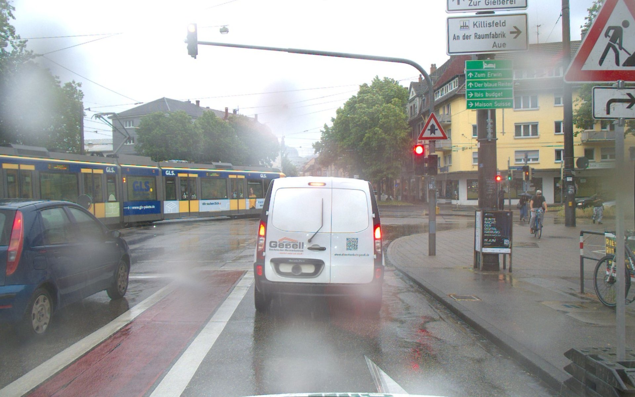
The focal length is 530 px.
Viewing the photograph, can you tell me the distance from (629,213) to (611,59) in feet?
111

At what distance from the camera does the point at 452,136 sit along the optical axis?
1185 cm

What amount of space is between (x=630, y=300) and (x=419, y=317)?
2.92 m

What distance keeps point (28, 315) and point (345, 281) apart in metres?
3.57

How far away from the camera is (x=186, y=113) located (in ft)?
261

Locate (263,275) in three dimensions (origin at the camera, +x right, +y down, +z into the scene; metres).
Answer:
(-0.75, 0.96, 6.73)

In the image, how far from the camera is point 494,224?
11601 millimetres

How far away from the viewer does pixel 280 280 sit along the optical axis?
6.82 metres

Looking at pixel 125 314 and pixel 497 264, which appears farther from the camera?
pixel 497 264

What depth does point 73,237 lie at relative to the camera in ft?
21.6

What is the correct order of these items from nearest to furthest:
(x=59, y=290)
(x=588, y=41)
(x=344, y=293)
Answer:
(x=588, y=41)
(x=59, y=290)
(x=344, y=293)

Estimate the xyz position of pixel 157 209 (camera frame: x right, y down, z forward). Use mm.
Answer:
(-8795, 741, 28418)

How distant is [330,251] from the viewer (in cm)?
682

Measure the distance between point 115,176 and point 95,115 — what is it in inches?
139

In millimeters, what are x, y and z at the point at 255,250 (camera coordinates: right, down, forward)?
(-866, 678, 6833)

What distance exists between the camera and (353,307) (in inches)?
268

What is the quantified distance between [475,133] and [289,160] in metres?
6.26

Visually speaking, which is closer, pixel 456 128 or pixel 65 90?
pixel 456 128

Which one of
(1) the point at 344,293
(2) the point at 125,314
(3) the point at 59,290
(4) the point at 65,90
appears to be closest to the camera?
(3) the point at 59,290

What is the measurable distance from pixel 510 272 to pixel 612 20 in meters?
8.06

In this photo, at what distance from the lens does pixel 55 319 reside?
5.75 metres

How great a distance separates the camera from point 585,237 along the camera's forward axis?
878 cm

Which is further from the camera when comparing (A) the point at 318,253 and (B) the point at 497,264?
(B) the point at 497,264
